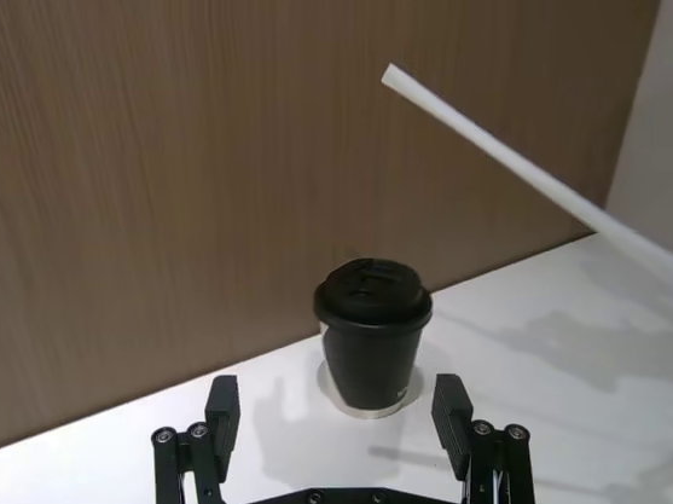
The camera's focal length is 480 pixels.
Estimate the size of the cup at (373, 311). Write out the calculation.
True span ≈ 11.3 cm
Endpoints: (361, 259), (396, 401)
Apparent span = √((396 − 361)² + (401 − 259)²) = 146 px
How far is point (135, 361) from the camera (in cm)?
38.4
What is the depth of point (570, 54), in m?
0.528
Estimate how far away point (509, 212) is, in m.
0.572
